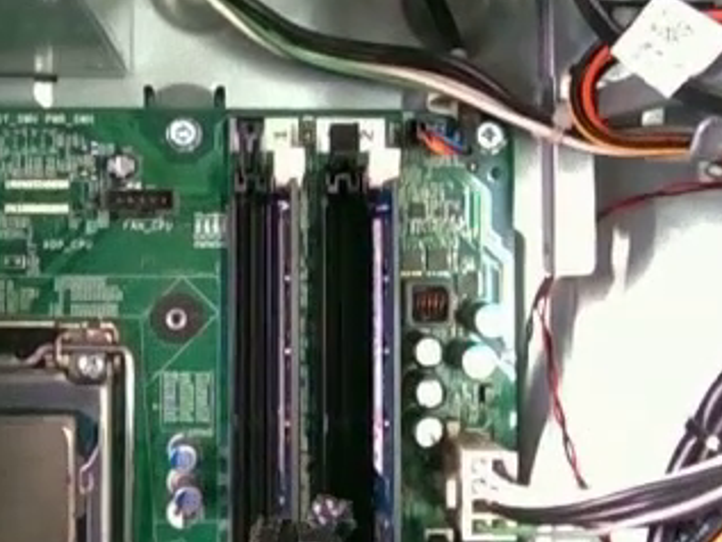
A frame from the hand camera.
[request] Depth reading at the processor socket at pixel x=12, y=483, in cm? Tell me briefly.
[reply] 20.0 cm, roughly.
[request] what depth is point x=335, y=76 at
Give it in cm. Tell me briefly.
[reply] About 22.1 cm from the camera.
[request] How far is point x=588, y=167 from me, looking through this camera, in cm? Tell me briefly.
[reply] 22.9 cm from the camera.
